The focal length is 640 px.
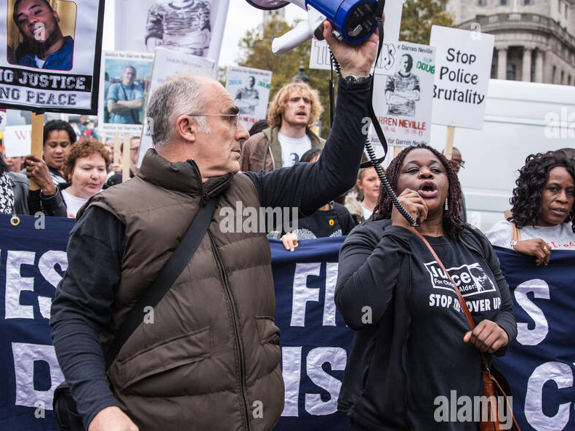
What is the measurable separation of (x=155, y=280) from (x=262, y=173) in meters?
0.62

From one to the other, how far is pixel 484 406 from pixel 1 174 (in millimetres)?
2856

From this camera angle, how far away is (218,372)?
1730 millimetres

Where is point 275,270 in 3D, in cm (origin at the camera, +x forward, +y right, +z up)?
(348, -6, -30)

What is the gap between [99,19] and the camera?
3.67 metres

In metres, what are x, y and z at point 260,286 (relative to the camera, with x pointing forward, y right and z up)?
(1.91, -0.08, -0.21)

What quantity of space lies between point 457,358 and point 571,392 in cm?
147

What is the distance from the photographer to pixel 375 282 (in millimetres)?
2276

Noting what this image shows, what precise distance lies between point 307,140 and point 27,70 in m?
2.18

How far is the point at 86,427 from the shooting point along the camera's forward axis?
157cm

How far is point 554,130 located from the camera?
27.9ft

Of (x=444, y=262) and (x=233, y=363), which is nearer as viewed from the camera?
(x=233, y=363)

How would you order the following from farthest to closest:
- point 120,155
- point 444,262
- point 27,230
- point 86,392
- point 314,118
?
point 120,155 > point 314,118 > point 27,230 > point 444,262 > point 86,392

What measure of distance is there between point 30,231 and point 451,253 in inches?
83.7

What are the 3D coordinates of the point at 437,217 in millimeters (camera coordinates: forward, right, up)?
(2607, 602, -11)

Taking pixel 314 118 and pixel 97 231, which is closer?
pixel 97 231

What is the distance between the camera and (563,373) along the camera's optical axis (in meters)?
3.48

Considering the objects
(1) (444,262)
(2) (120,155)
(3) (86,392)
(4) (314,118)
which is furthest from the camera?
(2) (120,155)

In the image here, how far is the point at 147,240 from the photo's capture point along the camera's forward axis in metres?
1.74

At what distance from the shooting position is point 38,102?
351 cm

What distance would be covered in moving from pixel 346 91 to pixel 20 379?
2.34 meters

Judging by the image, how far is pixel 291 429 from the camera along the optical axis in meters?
3.38

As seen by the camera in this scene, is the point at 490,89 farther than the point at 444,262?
Yes
